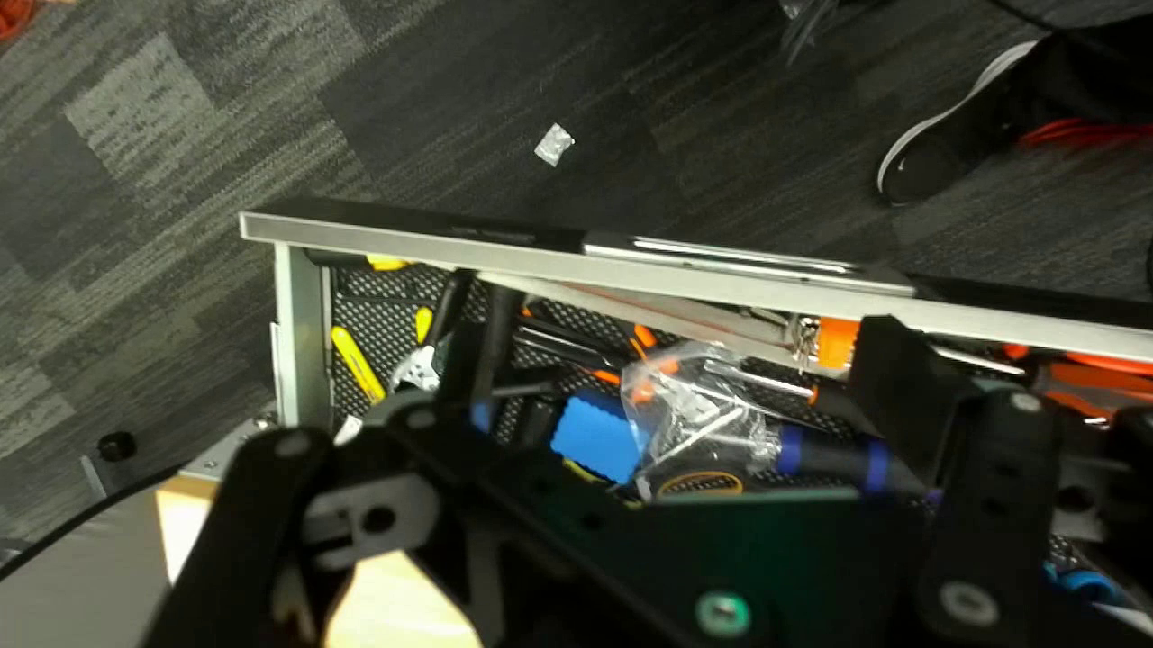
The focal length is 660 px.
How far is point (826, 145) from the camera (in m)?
1.14
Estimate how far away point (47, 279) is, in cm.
149.0
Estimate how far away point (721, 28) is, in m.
1.12
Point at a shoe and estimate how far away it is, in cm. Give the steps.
Pixel: (947, 145)
Edge pixels: (950, 108), (989, 155)
Apparent span = √((989 − 950)² + (155 − 108)²) = 61 px
Real span ≈ 10.0 cm
Depth = focal length × real span ÷ apparent span = 660 × 10.0 ÷ 61 = 108.2 cm
